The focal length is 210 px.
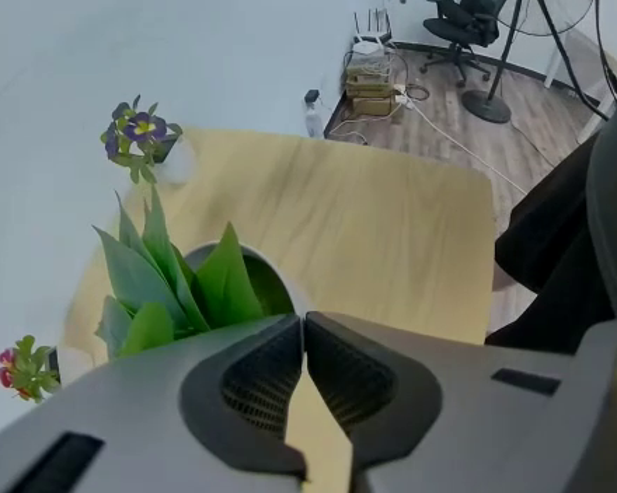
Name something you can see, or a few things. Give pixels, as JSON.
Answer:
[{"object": "leaves", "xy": [171, 278]}]

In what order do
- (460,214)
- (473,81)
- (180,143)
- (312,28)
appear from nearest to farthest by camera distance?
(460,214) < (180,143) < (312,28) < (473,81)

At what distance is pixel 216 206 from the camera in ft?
0.983

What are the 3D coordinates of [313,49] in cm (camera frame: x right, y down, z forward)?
(3.2, -92.0, 73.6)

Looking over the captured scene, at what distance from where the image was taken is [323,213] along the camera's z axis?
26.9cm

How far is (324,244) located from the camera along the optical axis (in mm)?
257

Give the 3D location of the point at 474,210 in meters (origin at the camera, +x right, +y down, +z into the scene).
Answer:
(0.214, -0.039, 0.230)

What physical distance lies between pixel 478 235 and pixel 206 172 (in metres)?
0.414

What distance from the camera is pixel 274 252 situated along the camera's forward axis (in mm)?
264

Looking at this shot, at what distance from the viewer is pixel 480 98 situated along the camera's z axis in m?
1.079

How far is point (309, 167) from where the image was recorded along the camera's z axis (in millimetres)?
293

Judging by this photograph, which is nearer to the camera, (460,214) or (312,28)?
(460,214)

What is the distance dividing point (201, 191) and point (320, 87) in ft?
3.312

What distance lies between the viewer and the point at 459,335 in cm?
20.0

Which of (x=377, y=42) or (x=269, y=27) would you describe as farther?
(x=377, y=42)

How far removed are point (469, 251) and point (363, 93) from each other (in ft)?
4.486

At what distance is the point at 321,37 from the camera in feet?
2.462

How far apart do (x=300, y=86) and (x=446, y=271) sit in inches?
37.00
